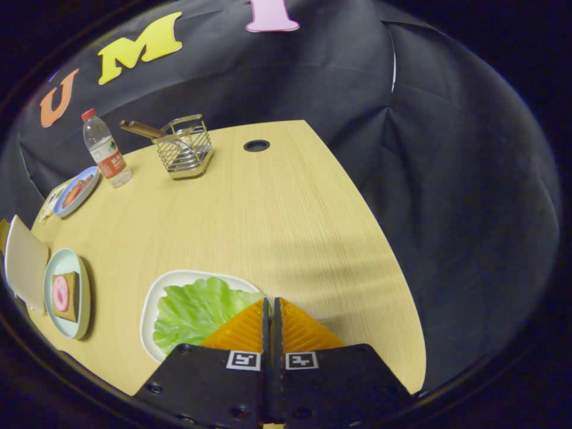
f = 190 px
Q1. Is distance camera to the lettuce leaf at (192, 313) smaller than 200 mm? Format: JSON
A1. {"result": true}

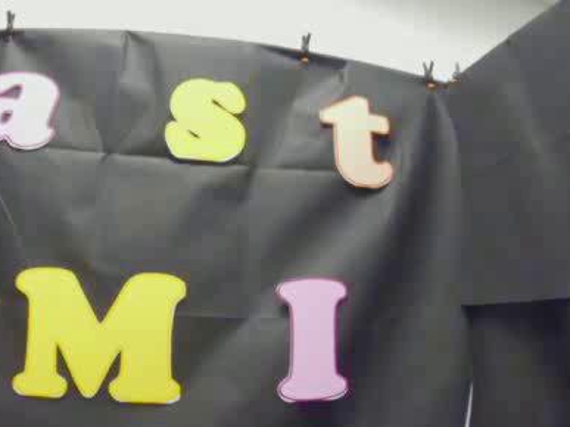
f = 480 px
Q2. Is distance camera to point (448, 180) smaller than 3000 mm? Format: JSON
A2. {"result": true}

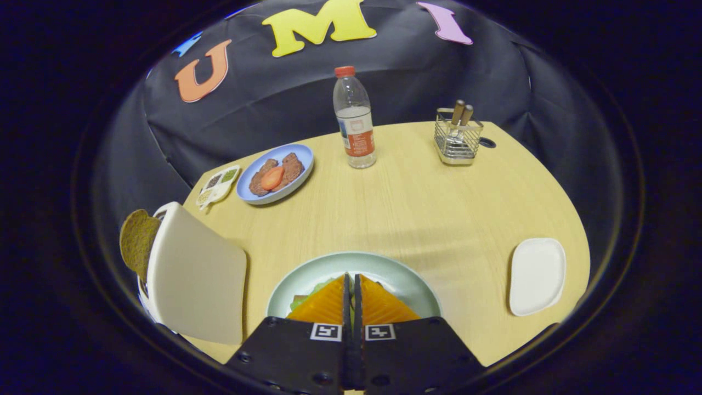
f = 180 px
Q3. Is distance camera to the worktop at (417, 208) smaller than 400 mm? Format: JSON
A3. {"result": true}

